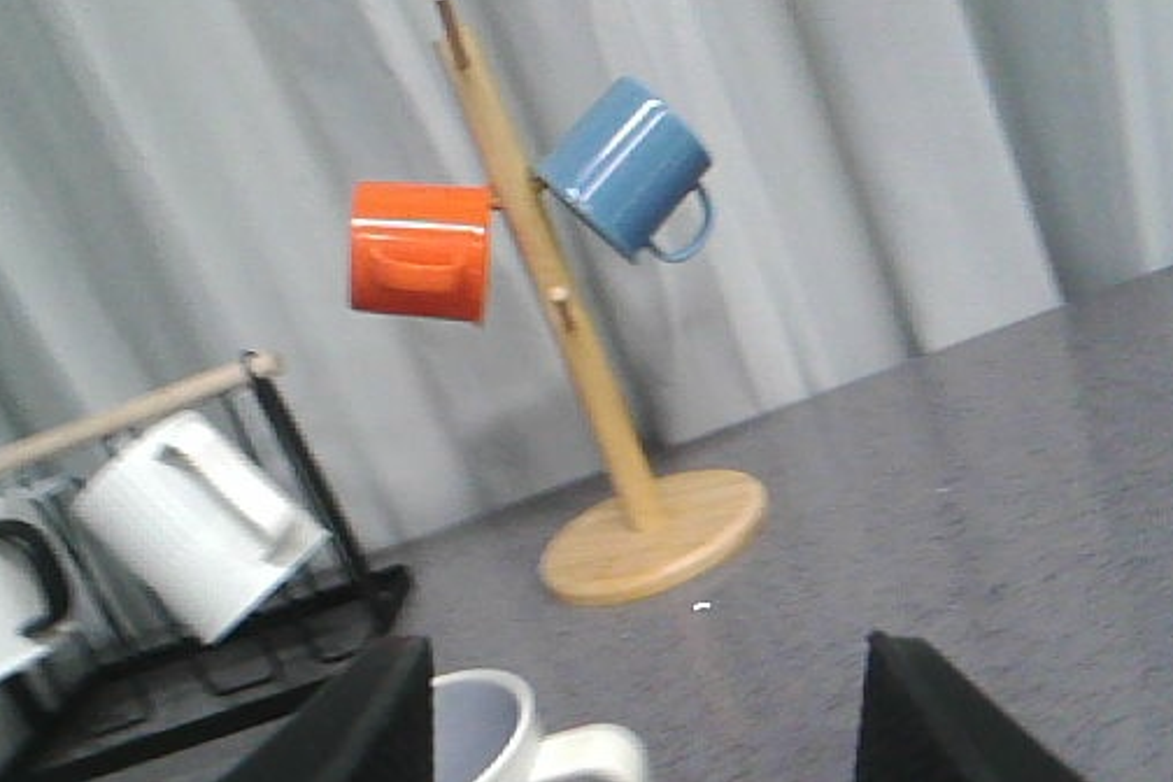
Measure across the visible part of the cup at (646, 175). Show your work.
Physical size ≈ 7.0 cm
Edge pixels: (595, 232), (689, 128)
Apparent size = √((689 − 595)² + (232 − 128)²) = 140 px
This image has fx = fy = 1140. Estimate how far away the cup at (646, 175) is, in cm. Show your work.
Distance = focal length × physical size / apparent size = 1140 × 7.0 / 140 = 57.0 cm
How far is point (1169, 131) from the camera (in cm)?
71.9
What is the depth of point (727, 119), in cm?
72.6
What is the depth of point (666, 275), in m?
0.759
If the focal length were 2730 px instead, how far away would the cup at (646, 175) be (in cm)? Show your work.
Distance = focal length × physical size / apparent size = 2730 × 7.0 / 140 = 136.5 cm
